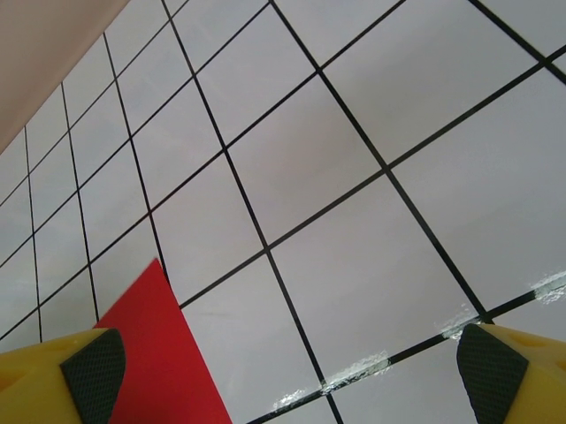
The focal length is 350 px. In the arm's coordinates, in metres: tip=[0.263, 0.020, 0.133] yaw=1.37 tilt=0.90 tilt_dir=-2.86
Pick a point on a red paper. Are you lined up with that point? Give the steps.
Red paper: pixel (168, 388)
Going straight down, the gripper lands at: (404, 331)
Offset right in the picture ≈ -0.186 m
Offset up in the picture ≈ -0.041 m
Picture right, in the arm's axes = (cos(yaw), sin(yaw)) = (cos(1.37), sin(1.37)) = (0.199, 0.980)
Picture up, in the arm's axes = (-sin(yaw), cos(yaw)) = (-0.980, 0.199)
Move = offset right × picture right + offset up × picture up = -0.186 × (0.199, 0.980) + (-0.041) × (-0.980, 0.199) = (0.003, -0.190) m
New position = tip + move = (0.263, 0.020) + (0.003, -0.190) = (0.266, -0.170) m
Length of the move = √(0.003² + (-0.190)²) = 0.190 m
Lined up (within 0.02 m)? 0.190 ≥ 0.02, so no
